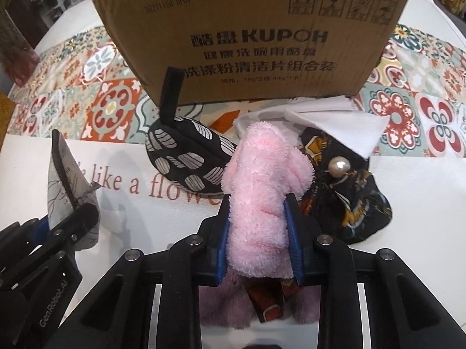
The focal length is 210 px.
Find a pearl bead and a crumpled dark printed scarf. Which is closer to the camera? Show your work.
Pearl bead: at (338, 165), depth ≈ 15.0 cm
Crumpled dark printed scarf: at (353, 210), depth ≈ 11.4 cm
Comparison: 11.4 < 15.0
Closer: crumpled dark printed scarf
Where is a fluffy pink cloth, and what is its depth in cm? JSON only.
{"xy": [265, 183], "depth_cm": 9.9}
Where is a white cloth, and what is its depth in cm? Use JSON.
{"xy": [337, 122], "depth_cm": 16.8}
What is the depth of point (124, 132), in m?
0.216
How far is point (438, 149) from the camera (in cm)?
20.0
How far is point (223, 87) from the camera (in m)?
0.198
